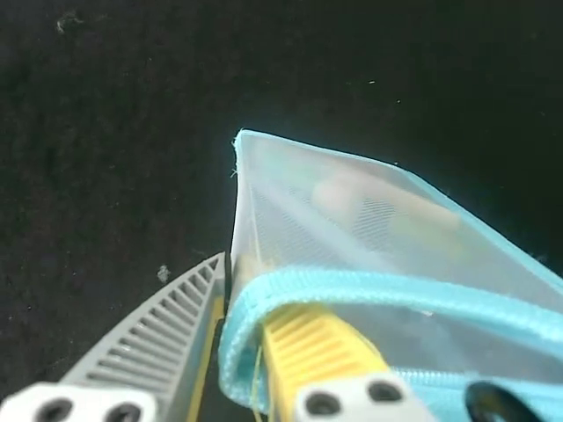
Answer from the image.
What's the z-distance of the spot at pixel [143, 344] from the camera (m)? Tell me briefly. The range from the camera to the spot at pixel [143, 344] is 0.091m.
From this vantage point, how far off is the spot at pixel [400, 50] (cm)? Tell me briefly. The estimated depth of the spot at pixel [400, 50] from the camera is 29.9cm.
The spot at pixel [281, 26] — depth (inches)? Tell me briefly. From the viewpoint of this photo, the spot at pixel [281, 26] is 11.6in away.
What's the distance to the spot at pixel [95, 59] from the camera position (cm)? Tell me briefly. From the viewpoint of this photo, the spot at pixel [95, 59] is 28.8cm away.
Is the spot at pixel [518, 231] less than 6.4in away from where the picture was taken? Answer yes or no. No.
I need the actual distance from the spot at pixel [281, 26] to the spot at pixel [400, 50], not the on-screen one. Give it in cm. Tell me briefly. From the spot at pixel [281, 26] to the spot at pixel [400, 50] it is 9.0cm.
